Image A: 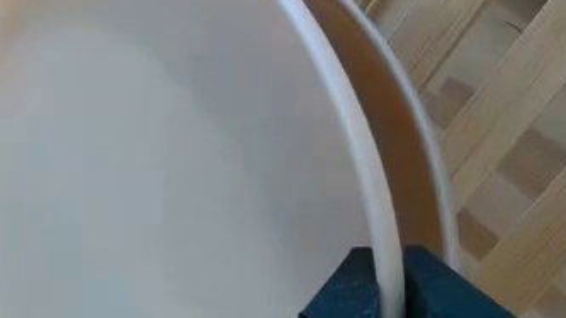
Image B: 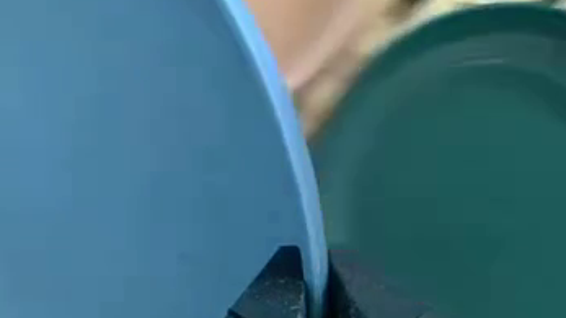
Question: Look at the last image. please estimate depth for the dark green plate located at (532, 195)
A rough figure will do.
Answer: 252 millimeters

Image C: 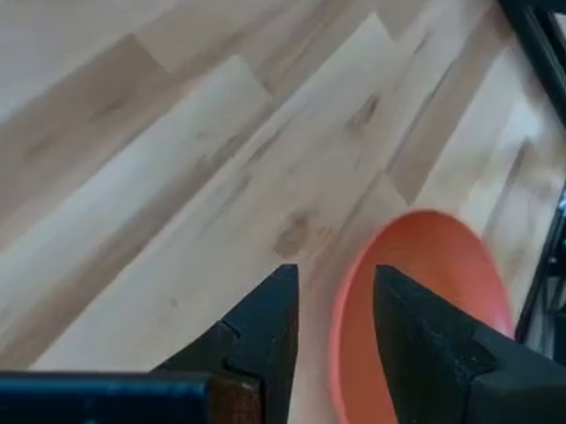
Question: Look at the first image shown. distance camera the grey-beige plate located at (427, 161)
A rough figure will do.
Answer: 118 millimeters

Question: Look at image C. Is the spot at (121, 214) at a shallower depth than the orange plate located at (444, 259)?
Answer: yes

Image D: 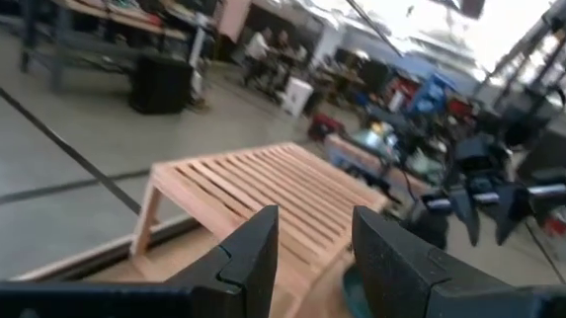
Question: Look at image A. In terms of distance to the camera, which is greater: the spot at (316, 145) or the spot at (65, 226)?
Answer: the spot at (65, 226)

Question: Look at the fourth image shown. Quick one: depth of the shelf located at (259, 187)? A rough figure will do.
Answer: 484 millimeters

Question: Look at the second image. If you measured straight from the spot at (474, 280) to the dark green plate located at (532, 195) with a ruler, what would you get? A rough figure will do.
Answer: 50 millimeters

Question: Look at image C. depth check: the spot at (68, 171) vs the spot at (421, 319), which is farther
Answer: the spot at (68, 171)

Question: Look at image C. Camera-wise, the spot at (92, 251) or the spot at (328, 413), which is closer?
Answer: the spot at (92, 251)

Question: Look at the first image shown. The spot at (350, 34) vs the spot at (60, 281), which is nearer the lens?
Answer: the spot at (350, 34)

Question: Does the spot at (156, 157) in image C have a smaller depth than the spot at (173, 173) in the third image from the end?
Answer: no

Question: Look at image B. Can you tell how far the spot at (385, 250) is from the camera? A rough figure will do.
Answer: 242 millimeters

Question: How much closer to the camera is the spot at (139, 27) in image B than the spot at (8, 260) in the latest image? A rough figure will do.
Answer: 1228 millimeters

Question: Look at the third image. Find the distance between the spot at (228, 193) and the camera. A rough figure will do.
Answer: 272 millimeters

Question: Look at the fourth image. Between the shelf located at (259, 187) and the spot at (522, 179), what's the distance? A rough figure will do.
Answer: 366 millimeters

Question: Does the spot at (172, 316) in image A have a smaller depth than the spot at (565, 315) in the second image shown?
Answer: yes

